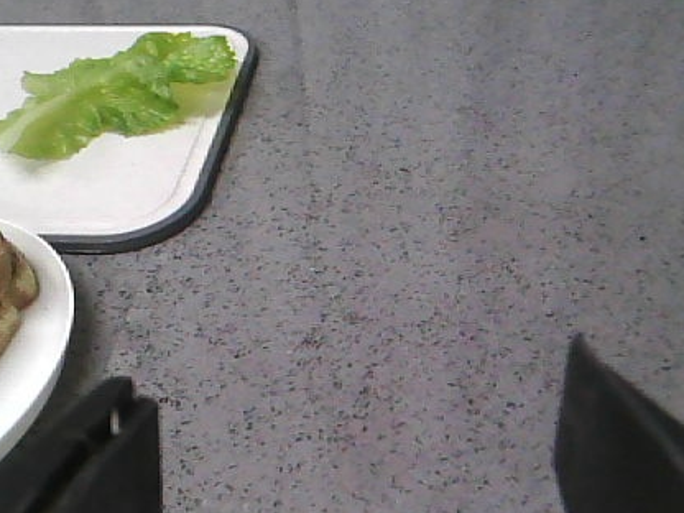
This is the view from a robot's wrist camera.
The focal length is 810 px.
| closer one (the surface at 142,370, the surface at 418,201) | surface at 142,370 |
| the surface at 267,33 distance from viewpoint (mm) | 582 |
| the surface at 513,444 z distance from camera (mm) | 305 |
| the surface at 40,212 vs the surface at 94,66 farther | surface at 94,66 |
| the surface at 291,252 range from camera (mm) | 393 |
